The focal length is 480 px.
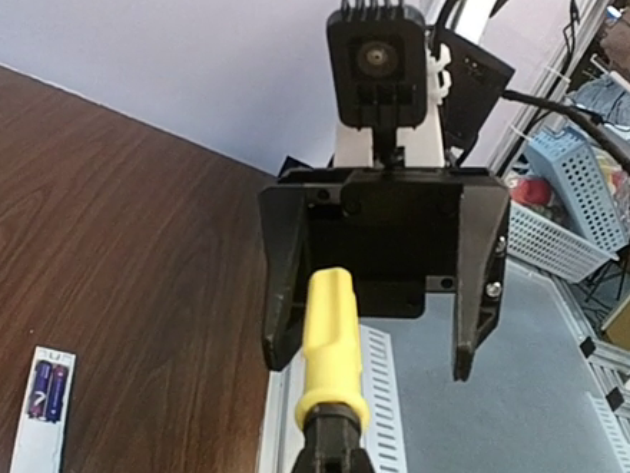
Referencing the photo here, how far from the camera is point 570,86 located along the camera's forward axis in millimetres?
655

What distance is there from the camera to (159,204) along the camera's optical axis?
1.751ft

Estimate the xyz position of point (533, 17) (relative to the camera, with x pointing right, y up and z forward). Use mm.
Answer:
(325, 324, 618)

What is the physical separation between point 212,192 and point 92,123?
204mm

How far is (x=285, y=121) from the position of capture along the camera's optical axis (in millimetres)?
725

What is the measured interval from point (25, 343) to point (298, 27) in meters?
0.545

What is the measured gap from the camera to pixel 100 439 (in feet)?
0.942

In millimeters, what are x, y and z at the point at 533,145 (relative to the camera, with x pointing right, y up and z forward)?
(409, 169, 830)

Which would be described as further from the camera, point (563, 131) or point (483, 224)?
point (563, 131)

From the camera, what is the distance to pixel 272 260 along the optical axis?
174mm

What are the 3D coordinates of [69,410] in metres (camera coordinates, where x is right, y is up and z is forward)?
(-0.170, -0.121, 0.291)

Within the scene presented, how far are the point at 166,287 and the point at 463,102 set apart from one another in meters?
0.310

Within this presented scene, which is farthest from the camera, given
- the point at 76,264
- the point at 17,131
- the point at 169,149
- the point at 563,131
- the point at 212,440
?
the point at 563,131

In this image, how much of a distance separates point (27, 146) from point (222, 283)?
0.970 ft

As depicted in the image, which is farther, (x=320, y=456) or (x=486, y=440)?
(x=486, y=440)

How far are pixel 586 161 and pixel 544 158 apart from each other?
0.078 meters

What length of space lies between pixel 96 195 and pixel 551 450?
577mm

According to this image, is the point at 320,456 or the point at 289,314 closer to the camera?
the point at 320,456

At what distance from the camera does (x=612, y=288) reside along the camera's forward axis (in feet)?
11.079

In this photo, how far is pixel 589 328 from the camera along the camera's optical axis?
76.6 centimetres

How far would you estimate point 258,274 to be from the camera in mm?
510

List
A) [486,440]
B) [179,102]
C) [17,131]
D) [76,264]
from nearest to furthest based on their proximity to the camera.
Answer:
[76,264]
[486,440]
[17,131]
[179,102]

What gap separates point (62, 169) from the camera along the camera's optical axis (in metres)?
0.500
